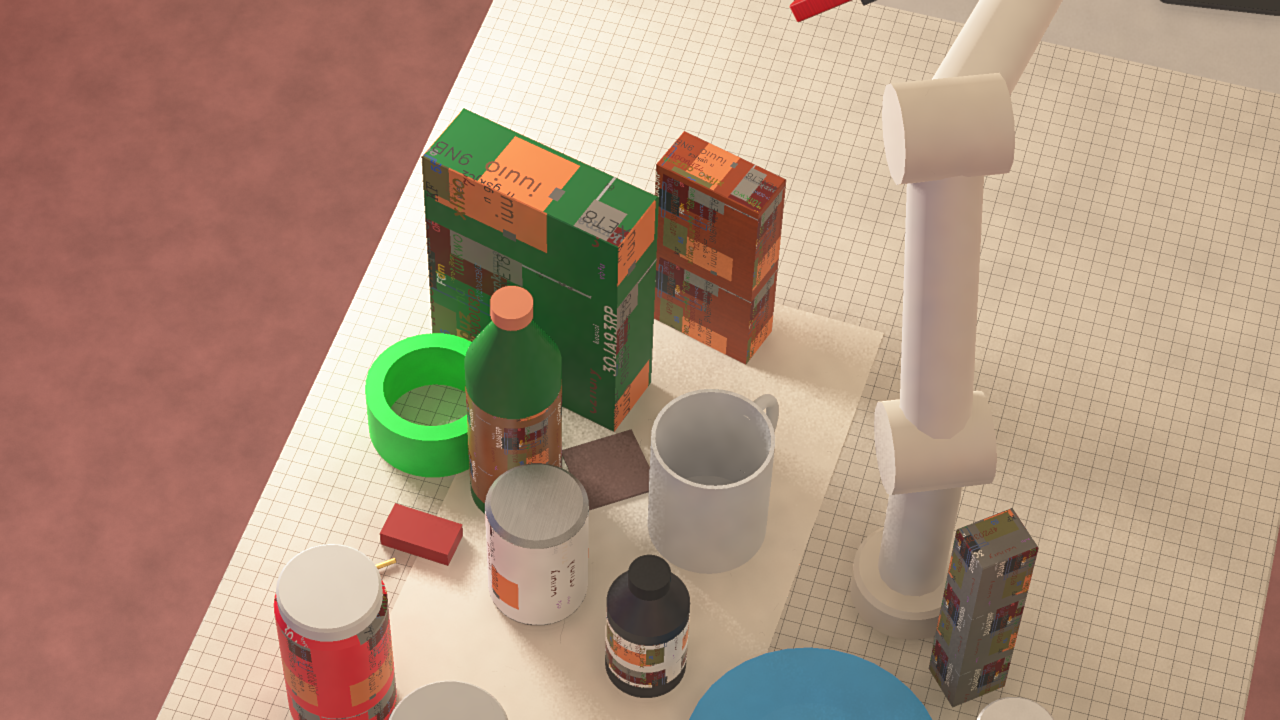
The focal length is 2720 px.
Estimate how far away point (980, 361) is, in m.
2.167
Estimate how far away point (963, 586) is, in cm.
187.1
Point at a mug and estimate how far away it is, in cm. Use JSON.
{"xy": [712, 456], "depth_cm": 206.7}
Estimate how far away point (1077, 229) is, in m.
2.254
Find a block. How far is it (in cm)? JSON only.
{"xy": [421, 534], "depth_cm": 203.5}
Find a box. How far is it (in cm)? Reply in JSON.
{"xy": [545, 249], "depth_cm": 198.9}
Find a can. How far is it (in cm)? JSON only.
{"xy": [537, 543], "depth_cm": 192.0}
